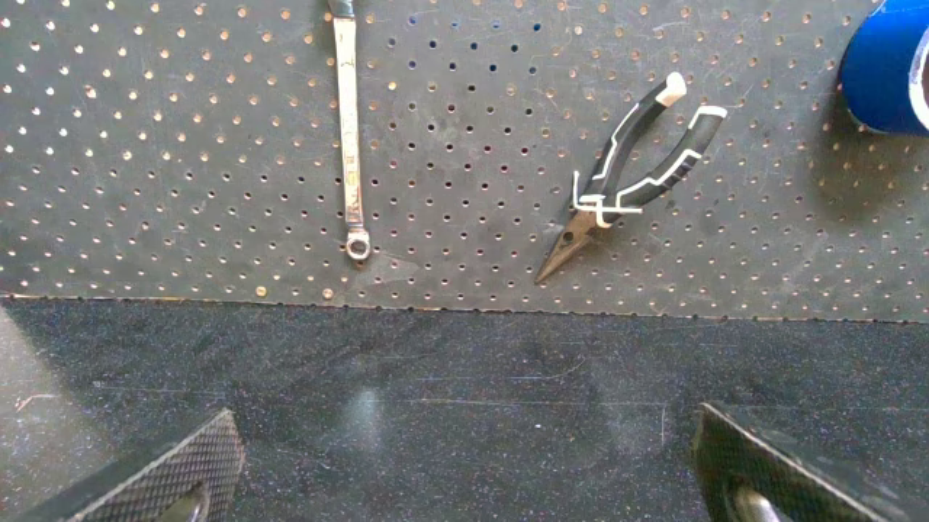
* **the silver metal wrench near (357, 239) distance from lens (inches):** 13.7
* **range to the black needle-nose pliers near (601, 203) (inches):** 12.3
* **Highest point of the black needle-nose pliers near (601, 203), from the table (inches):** 6.8
